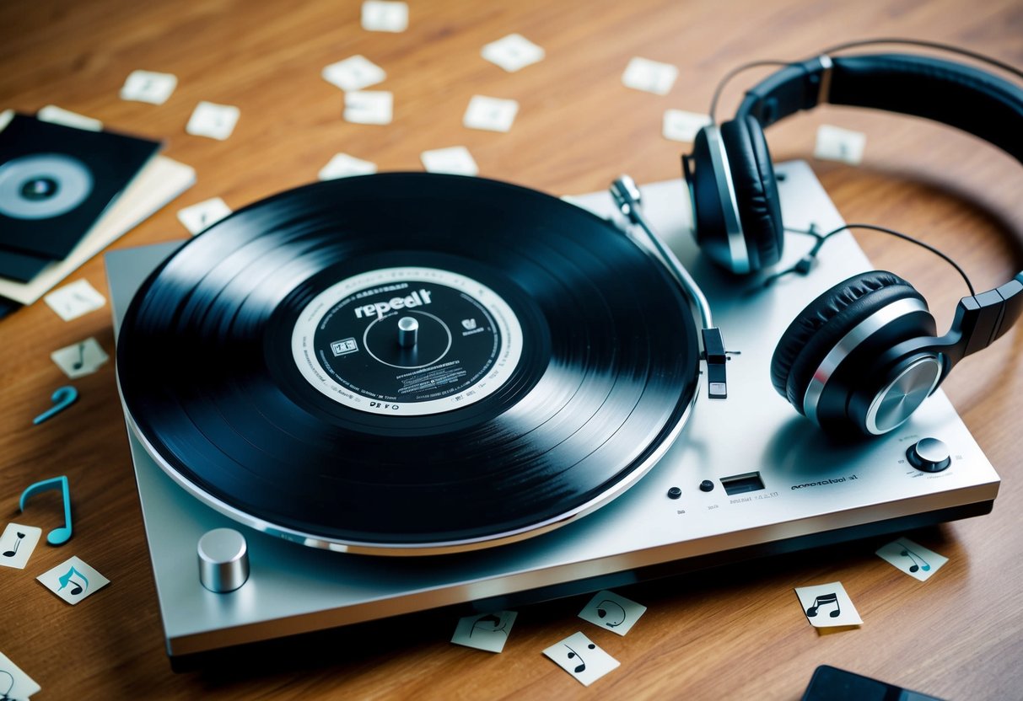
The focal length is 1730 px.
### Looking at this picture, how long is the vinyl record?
11.7 inches.

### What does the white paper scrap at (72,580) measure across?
1.0 inches.

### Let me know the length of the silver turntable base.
15.7 inches.

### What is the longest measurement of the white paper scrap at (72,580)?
1.4 inches.

